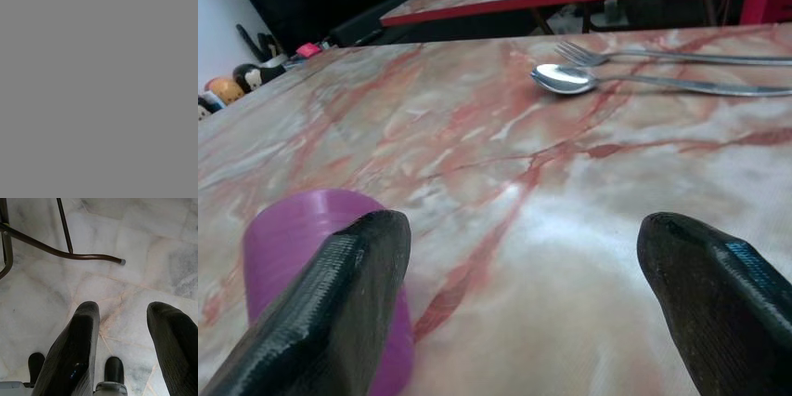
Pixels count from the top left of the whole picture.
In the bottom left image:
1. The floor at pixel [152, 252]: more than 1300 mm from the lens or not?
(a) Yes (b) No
b
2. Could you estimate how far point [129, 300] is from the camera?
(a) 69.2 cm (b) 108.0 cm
a
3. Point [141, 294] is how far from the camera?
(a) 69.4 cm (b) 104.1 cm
a
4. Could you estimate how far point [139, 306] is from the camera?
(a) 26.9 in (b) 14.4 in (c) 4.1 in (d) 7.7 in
a
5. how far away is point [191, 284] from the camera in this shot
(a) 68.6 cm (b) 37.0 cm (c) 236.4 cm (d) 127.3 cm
a
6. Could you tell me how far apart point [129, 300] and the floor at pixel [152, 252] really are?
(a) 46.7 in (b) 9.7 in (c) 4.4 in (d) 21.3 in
b
